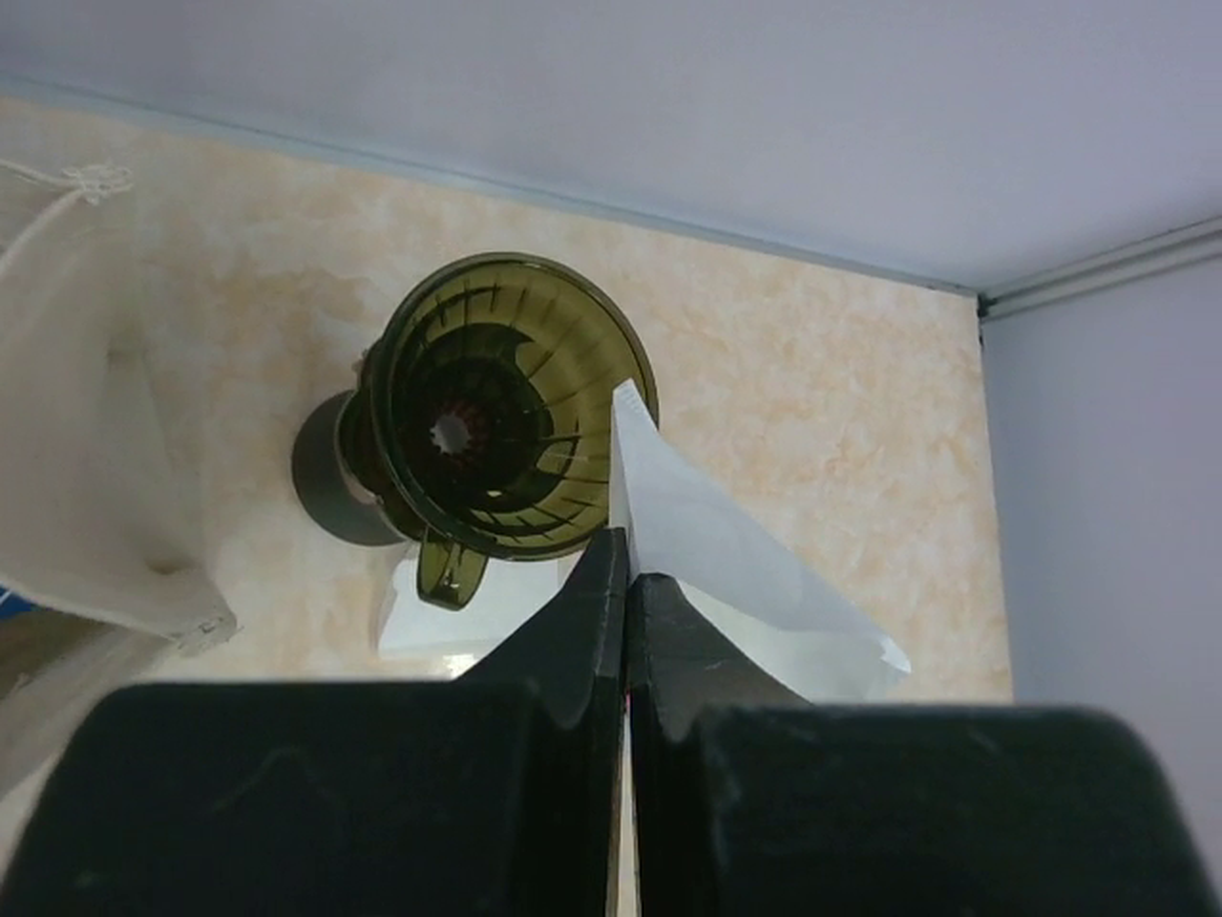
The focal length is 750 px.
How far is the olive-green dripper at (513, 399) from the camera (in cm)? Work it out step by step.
Physical span ≈ 12.1 cm
Edge pixels: (405, 535), (600, 292)
Span in the image = √((600 − 405)² + (535 − 292)²) = 312 px
Depth = focal length × physical span / span in the image = 750 × 12.1 / 312 = 29.1 cm
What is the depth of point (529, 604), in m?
0.469
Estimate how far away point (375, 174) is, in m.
0.448
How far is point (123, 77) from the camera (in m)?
0.377
